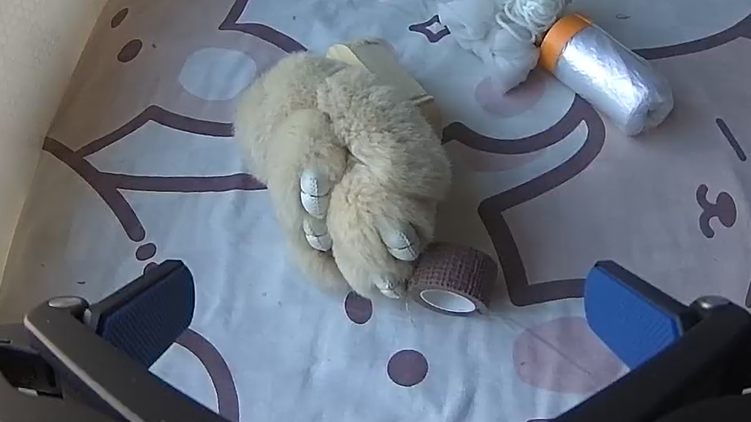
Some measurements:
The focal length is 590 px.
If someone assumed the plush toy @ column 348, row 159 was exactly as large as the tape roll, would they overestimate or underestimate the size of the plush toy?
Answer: underestimate
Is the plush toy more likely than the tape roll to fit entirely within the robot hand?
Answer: no
